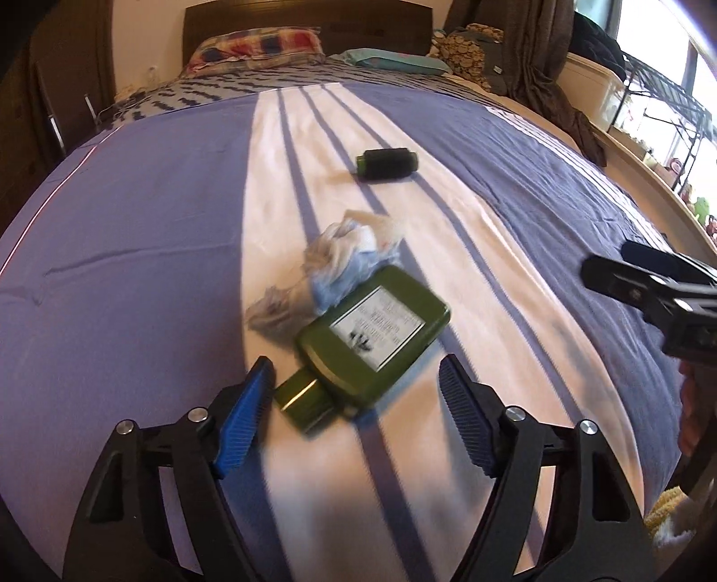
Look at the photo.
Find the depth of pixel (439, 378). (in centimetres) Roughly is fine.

about 12 centimeters

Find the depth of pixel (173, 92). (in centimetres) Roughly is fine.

about 66 centimeters

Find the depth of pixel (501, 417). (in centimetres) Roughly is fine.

about 7 centimeters

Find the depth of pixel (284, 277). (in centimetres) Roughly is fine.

about 15 centimeters

